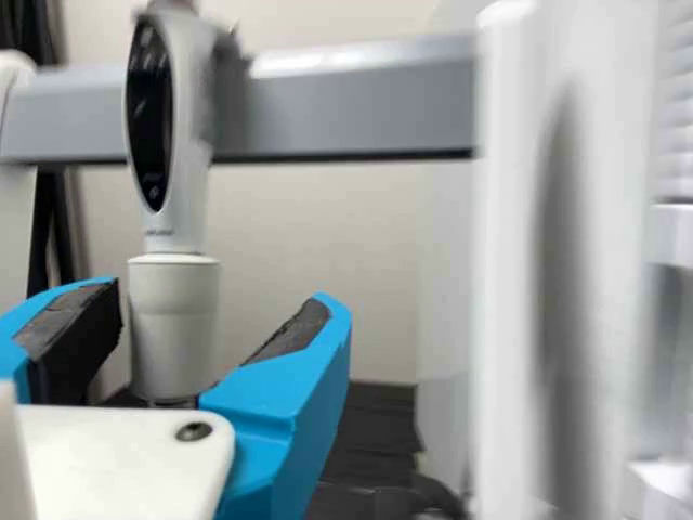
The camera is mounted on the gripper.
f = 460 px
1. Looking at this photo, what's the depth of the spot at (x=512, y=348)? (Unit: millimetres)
Approx. 167 mm
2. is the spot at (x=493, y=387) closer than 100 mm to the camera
No
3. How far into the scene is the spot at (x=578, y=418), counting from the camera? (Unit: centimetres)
Approx. 19.6 cm
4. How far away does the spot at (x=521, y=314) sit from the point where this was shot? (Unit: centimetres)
Approx. 16.7 cm
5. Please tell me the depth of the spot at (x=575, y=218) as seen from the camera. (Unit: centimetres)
Approx. 18.8 cm
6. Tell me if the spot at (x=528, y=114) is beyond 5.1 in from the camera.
Yes
